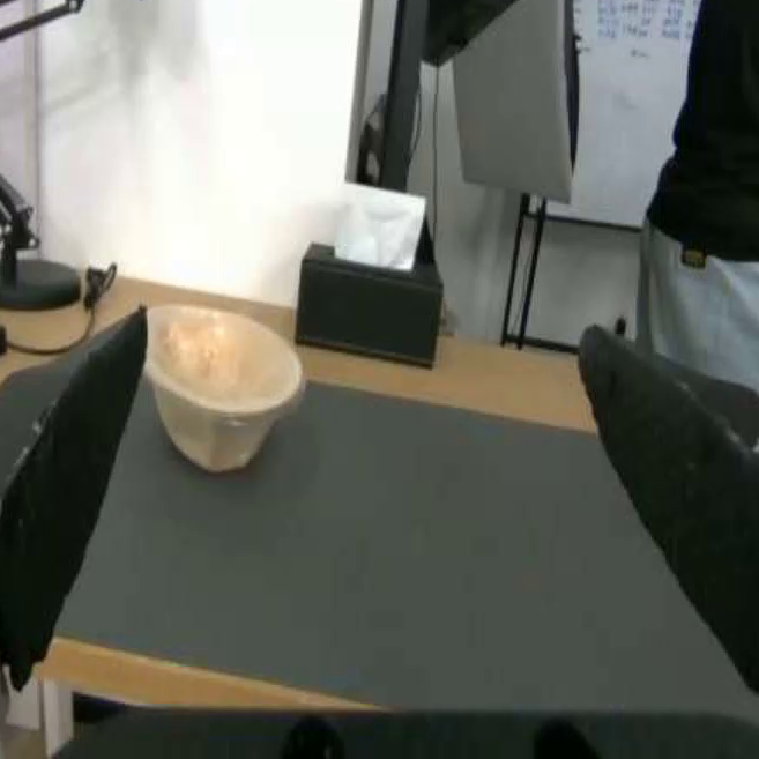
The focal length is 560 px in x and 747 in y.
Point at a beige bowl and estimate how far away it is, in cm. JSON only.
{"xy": [224, 373], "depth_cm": 58.9}
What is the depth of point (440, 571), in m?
0.422
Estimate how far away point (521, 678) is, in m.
0.346
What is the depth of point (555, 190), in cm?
191.1
